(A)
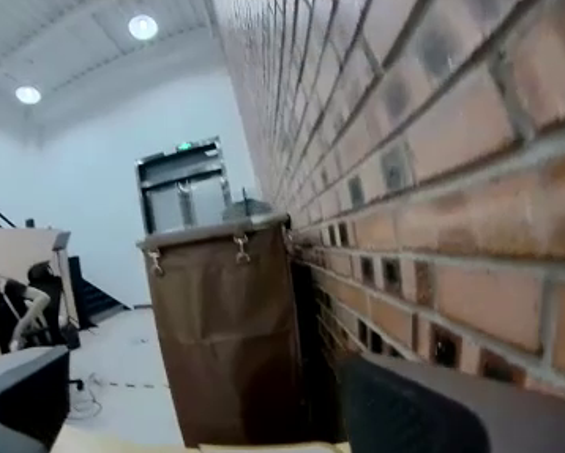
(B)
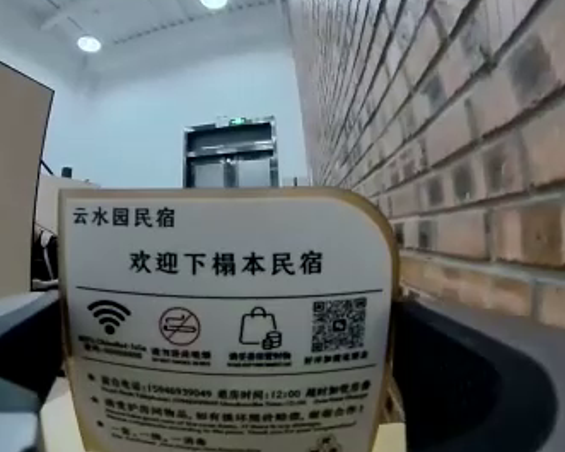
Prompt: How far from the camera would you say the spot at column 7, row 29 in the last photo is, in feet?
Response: About 6.7 ft from the camera.

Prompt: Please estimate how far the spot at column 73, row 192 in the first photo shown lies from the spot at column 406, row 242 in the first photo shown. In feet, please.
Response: Straight line: 18.5 ft.

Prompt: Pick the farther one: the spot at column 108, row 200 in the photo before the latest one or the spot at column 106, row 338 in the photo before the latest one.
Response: I'd go with the spot at column 108, row 200 in the photo before the latest one.

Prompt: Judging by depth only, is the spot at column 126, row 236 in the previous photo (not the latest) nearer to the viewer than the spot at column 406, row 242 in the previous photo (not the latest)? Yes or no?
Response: no

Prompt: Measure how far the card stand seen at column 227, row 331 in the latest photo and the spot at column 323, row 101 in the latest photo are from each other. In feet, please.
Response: Approximately 5.0 ft.

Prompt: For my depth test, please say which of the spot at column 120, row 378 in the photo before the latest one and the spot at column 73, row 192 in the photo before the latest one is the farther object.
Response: The spot at column 73, row 192 in the photo before the latest one lies farther out.

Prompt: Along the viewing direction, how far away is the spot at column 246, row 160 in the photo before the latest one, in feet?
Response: The depth is 13.9 ft.

